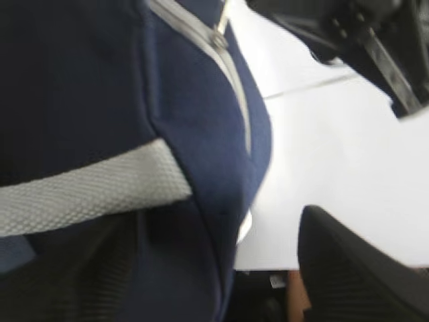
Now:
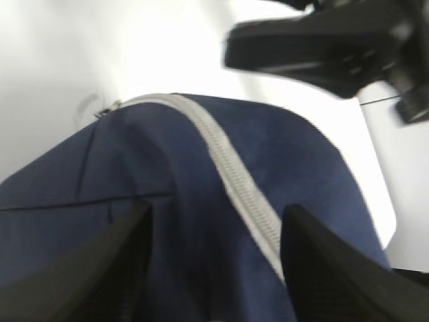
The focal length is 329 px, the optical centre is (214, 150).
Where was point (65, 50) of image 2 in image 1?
out of view
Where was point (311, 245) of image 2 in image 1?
on the gripper
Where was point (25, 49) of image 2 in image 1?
out of view
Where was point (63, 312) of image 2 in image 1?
on the gripper
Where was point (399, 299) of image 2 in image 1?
on the gripper
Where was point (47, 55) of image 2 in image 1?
out of view
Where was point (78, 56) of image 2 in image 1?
out of view
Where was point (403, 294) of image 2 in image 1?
on the gripper
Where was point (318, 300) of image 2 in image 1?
on the gripper
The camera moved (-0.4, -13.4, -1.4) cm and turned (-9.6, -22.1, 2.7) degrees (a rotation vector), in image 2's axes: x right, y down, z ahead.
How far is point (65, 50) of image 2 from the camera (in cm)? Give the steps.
In image 1: out of view, so can't triangulate
Depth by eye ~ 30.1 cm
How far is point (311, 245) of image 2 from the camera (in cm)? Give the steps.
In image 1: it moves with the camera, so can't triangulate
Depth by eye ~ 9.1 cm
